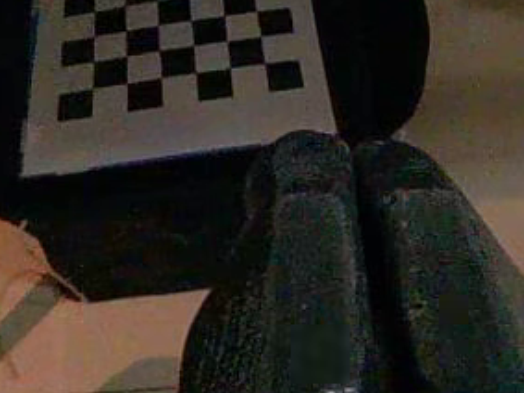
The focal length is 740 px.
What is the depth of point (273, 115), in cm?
62.7
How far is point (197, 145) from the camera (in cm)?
62.0
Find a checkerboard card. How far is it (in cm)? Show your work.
Position in the image: (169, 60)
Endpoints: (31, 76), (319, 47)
Apparent size = sqrt((319 - 31)**2 + (76 - 47)**2) = 289 px
Physical size ~ 26.5 cm
Depth = focal length * physical size / apparent size = 740 * 26.5 / 289 = 67.9 cm
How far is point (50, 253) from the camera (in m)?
0.680
